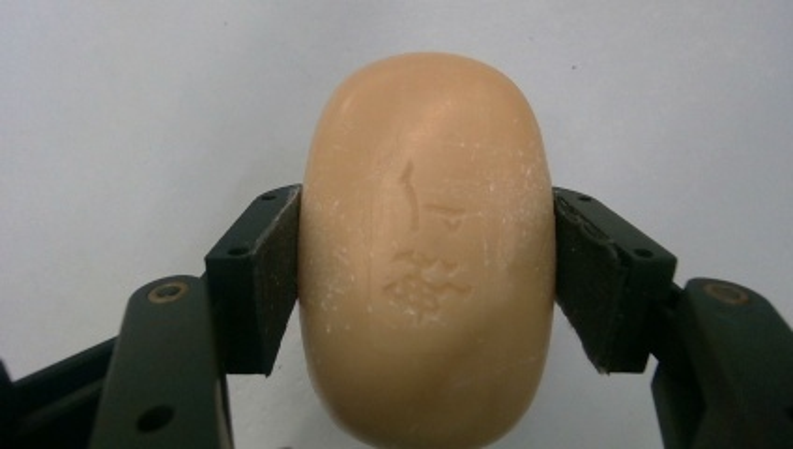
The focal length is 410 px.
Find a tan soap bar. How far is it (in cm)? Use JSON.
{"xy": [427, 262], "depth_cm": 8.2}
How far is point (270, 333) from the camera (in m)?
0.080
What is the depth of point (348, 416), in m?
0.086
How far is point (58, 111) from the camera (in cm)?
17.2
